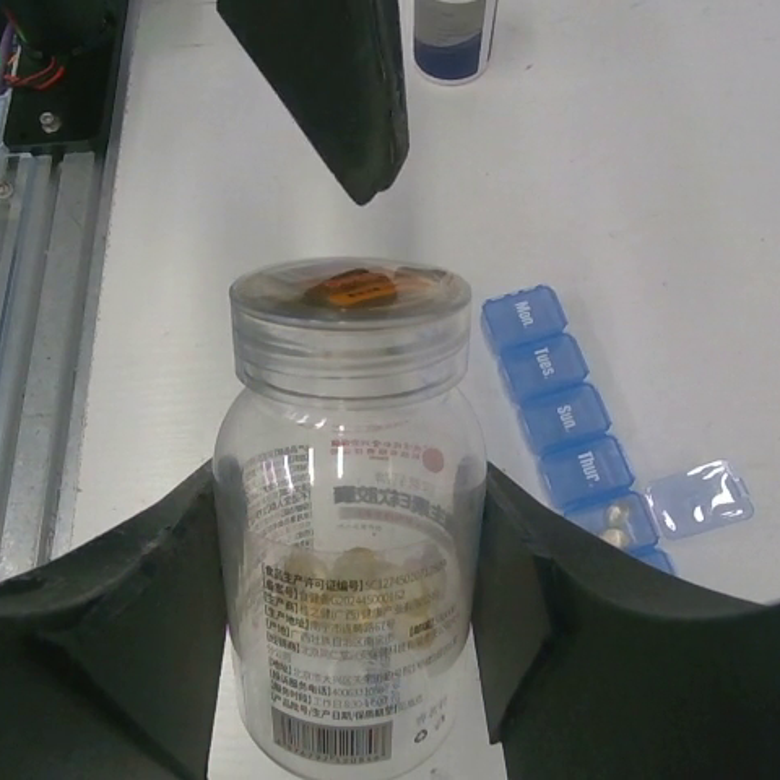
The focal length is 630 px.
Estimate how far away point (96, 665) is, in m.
0.07
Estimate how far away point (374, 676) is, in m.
0.11
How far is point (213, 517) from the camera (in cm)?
11.7
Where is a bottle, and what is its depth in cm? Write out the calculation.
Pixel: (450, 28)
Edge pixels: (415, 42), (491, 42)
Span in the image = 491 - 415 = 76 px
Real span ≈ 4.7 cm
Depth = focal length * real span / span in the image = 630 * 4.7 / 76 = 39.0 cm
